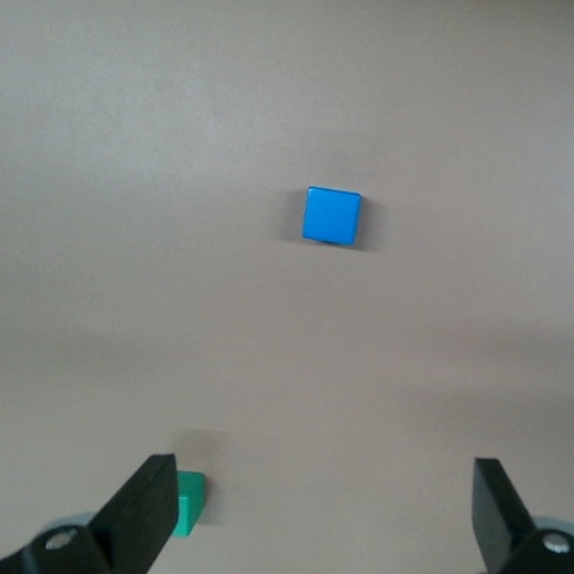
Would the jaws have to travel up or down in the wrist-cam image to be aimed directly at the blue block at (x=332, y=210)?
up

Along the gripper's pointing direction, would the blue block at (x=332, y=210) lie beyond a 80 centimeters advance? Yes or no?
no

